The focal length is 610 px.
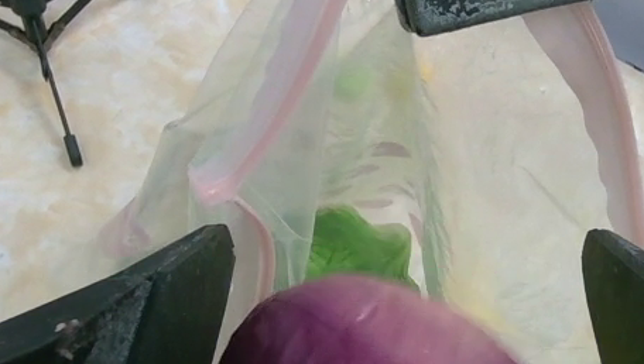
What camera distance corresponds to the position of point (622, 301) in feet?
0.375

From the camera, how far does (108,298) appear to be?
10.2cm

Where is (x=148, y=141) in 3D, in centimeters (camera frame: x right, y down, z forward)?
(-12.8, -3.0, 47.8)

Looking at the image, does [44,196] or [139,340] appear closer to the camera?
[139,340]

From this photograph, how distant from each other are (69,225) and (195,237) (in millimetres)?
327

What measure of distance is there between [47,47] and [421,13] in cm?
44.1

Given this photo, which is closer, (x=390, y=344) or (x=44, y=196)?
(x=390, y=344)

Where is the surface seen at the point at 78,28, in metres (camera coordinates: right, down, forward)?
(-0.198, -0.126, 0.527)

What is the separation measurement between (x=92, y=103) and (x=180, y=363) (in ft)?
1.329

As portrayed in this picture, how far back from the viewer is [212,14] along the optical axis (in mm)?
559

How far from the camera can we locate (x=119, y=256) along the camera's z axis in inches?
16.81

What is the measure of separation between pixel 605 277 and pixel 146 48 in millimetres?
468

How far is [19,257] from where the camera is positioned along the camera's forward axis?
0.417 metres

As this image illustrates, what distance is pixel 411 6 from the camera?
0.122m

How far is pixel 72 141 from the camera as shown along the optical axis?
1.474 feet

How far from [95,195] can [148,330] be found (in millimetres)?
363

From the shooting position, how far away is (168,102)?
0.500 metres

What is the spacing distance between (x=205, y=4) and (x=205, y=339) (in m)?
0.475

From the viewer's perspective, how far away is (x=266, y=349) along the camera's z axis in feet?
0.396

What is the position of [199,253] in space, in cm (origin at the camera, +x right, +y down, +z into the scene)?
(-2.5, 1.5, 13.2)
